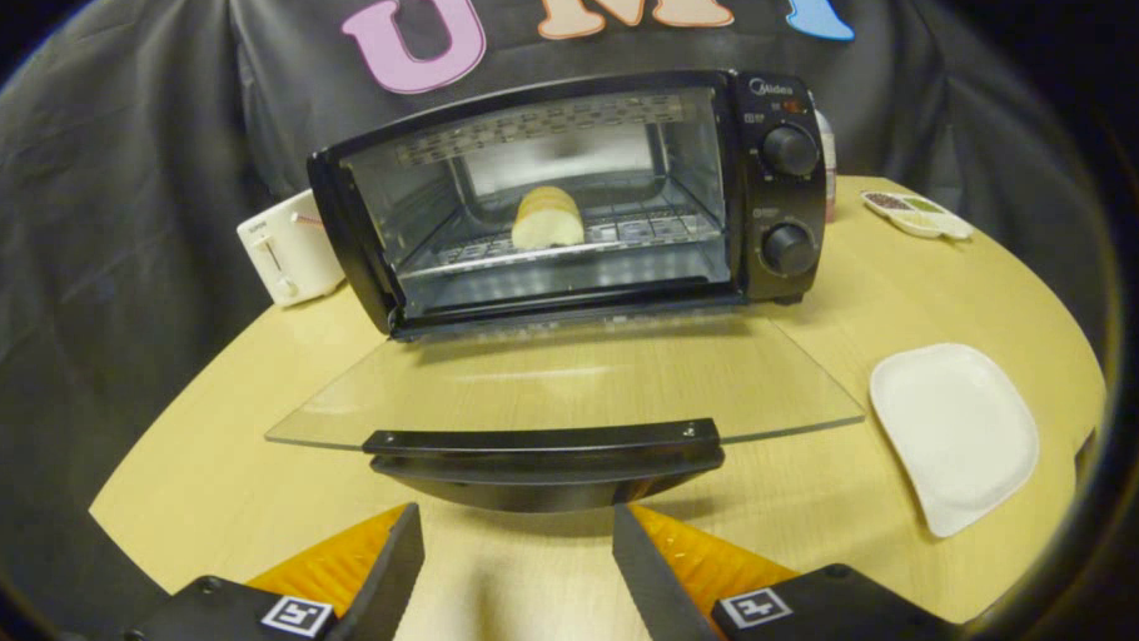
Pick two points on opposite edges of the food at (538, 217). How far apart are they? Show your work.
Actual span ~ 4.7 cm
Edges: (513, 221), (579, 212)
Span in pixels = sqrt((579 - 513)**2 + (221 - 212)**2) = 67 px
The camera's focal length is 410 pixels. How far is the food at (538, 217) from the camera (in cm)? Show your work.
Distance from the camera = focal length * actual span / span in pixels = 410 * 4.7 / 67 = 28.8 cm
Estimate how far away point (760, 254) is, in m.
0.249
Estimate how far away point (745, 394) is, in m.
0.236
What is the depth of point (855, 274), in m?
0.300
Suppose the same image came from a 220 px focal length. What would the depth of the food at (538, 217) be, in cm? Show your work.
Distance from the camera = focal length * actual span / span in pixels = 220 * 4.7 / 67 = 15.4 cm
